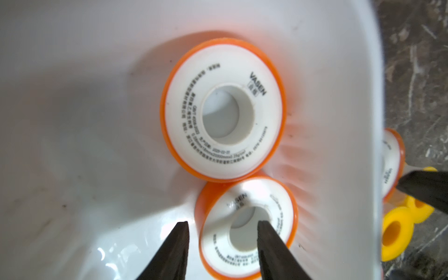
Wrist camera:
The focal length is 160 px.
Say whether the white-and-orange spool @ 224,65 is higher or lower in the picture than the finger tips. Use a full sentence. The white-and-orange spool @ 224,65 is higher in the picture.
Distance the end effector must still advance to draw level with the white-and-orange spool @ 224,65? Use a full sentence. Ignoring sideways offset, the white-and-orange spool @ 224,65 is ahead of the fingertips along the approach axis by 25 mm.
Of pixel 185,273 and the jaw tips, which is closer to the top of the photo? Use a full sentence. The jaw tips are nearer the top of the photo than pixel 185,273.
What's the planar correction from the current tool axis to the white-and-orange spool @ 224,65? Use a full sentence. To line the gripper up with the white-and-orange spool @ 224,65 in its own frame, it should move 1 mm right and 83 mm up.
